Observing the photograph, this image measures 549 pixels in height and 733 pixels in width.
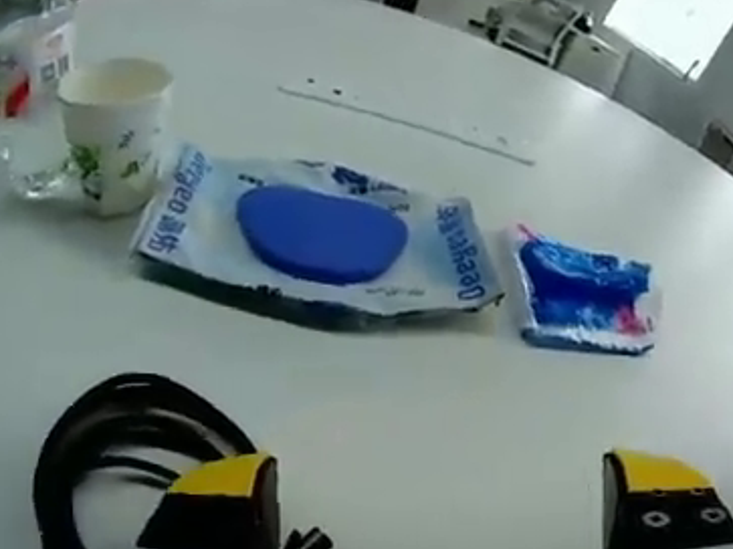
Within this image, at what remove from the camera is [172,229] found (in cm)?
22.1

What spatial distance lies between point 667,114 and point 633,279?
1272 millimetres

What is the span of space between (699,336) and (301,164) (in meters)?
0.391

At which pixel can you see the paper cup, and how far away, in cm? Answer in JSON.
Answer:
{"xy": [112, 134], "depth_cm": 18.7}

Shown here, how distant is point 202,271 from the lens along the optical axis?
0.211 m

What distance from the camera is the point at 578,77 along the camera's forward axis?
2.694 m

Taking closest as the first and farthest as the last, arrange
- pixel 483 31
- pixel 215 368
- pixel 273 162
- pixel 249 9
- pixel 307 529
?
pixel 307 529 → pixel 215 368 → pixel 273 162 → pixel 249 9 → pixel 483 31

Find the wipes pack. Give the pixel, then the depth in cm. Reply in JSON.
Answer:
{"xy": [316, 243], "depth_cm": 24.7}

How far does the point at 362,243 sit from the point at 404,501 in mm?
149

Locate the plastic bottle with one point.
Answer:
(27,73)

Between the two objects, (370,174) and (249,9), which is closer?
(370,174)

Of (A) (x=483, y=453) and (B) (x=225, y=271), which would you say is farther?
(B) (x=225, y=271)

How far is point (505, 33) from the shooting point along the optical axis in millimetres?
2648

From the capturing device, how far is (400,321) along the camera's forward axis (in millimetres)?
242

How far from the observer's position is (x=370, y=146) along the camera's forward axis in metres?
0.364

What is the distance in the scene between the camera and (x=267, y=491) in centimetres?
9.7

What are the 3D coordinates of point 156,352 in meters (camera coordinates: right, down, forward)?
(-0.104, 0.037, 0.188)

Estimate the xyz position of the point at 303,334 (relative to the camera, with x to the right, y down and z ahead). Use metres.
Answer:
(-0.033, 0.031, 0.220)

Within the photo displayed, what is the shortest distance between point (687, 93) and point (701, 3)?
217.9cm

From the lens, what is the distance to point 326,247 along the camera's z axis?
246mm
